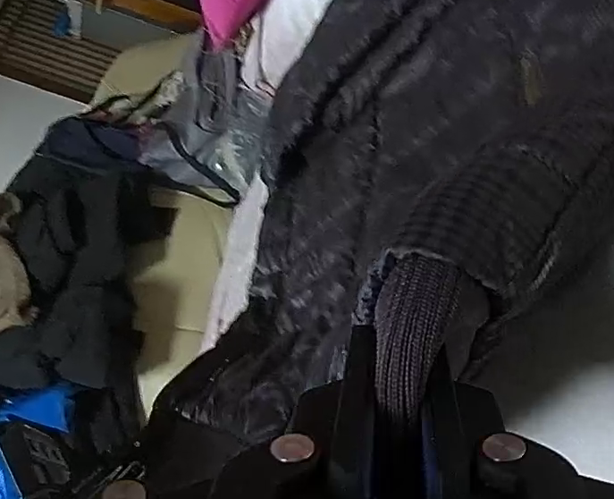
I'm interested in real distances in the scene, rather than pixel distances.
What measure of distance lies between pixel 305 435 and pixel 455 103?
0.799 ft

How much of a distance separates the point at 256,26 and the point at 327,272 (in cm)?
61.0

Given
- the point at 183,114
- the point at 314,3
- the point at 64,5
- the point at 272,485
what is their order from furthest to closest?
the point at 64,5 → the point at 183,114 → the point at 314,3 → the point at 272,485

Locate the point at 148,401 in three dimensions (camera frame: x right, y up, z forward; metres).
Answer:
(-0.274, -0.260, 0.892)

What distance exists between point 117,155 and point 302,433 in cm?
104.4

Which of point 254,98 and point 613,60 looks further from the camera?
point 254,98

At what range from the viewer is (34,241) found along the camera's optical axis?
910 mm

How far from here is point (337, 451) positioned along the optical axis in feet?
0.268

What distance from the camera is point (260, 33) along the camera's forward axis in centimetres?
86.9

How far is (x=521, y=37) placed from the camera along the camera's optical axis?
236mm

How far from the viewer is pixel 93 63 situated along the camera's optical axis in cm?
424.0

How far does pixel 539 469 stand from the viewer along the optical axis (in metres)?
0.071

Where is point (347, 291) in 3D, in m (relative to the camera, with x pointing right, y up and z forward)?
(0.026, -0.027, 0.358)

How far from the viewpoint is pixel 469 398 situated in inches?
3.75

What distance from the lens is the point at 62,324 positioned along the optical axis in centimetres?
83.2

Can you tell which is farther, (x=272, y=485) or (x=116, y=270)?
(x=116, y=270)

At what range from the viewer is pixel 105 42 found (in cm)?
426.6

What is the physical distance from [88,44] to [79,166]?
384.9cm

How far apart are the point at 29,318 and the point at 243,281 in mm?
395

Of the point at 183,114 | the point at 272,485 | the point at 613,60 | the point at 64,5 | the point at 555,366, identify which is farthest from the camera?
the point at 64,5

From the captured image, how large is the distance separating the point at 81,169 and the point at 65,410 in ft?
1.501

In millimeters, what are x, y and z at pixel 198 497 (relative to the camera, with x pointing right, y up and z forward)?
(-18, -38, 78)

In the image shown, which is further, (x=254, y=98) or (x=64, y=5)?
(x=64, y=5)
